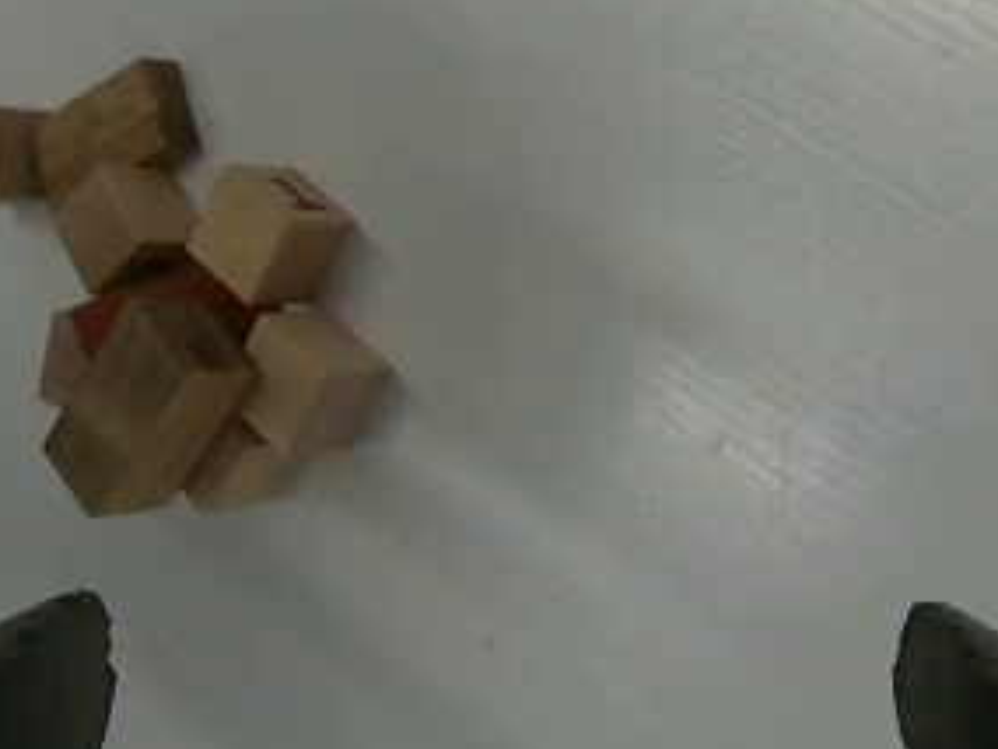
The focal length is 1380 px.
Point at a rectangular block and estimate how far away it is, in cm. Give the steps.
Location: (166, 383)
Edge pixels: (80, 507), (209, 314)
Apparent size = √((209 - 80)² + (507 - 314)²) = 232 px
Physical size ≈ 6.6 cm
Distance = focal length × physical size / apparent size = 1380 × 6.6 / 232 = 39.3 cm
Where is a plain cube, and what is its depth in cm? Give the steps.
Location: (267, 236)
Edge pixels: (212, 202), (331, 270)
Apparent size = √((331 - 212)² + (270 - 202)²) = 137 px
Physical size ≈ 3.8 cm
Distance = focal length × physical size / apparent size = 1380 × 3.8 / 137 = 38.3 cm
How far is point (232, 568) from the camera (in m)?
0.45
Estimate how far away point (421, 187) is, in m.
0.39
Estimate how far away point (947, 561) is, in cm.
32.7
